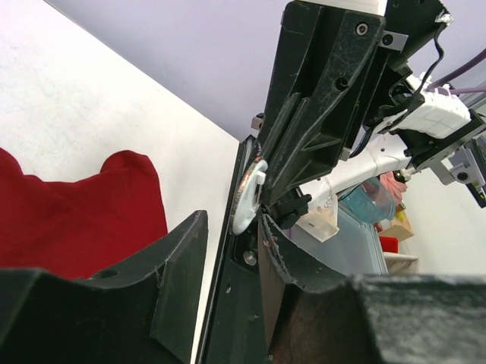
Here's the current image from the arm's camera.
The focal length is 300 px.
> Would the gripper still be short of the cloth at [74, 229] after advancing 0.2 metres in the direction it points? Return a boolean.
false
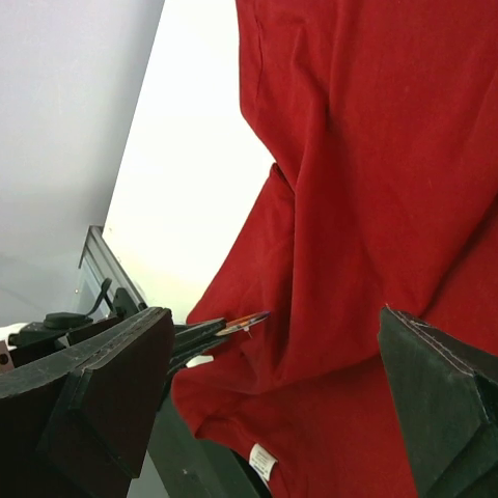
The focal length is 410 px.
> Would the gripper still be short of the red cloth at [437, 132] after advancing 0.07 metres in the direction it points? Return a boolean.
true
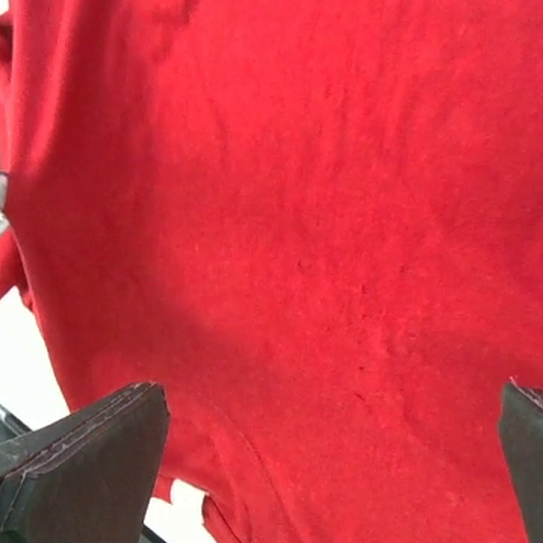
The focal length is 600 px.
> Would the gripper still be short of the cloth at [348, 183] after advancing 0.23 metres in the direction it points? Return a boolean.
false
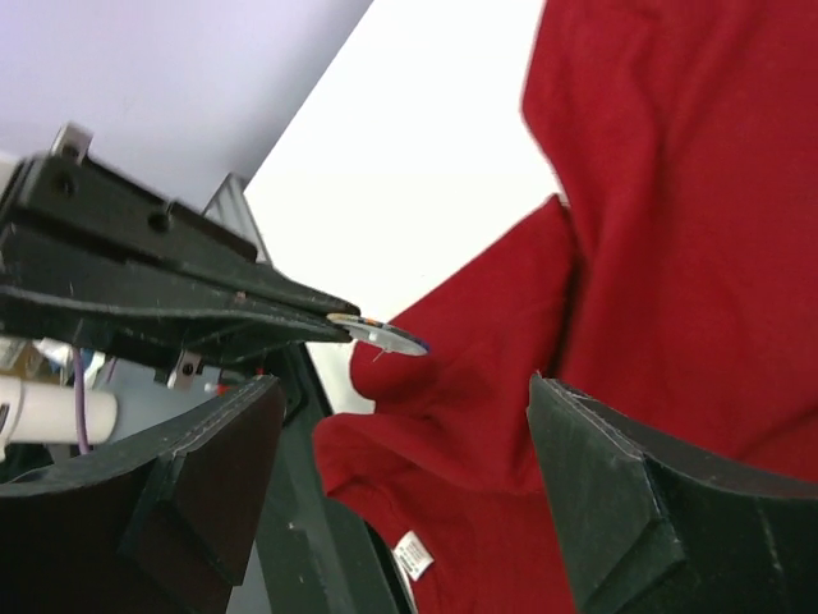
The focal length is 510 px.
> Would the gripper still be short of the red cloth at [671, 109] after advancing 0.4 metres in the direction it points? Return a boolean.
false
